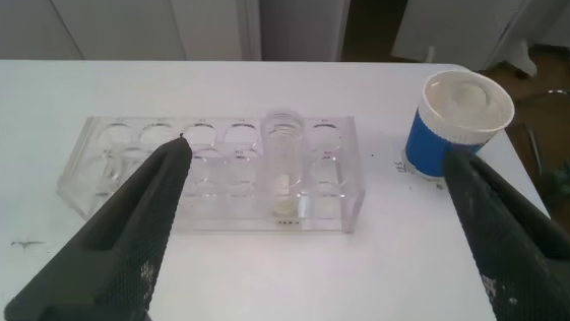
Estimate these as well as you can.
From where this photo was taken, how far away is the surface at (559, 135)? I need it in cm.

127.3 cm

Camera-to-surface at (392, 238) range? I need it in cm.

30.0 cm

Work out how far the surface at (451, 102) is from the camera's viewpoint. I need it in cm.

29.5 cm

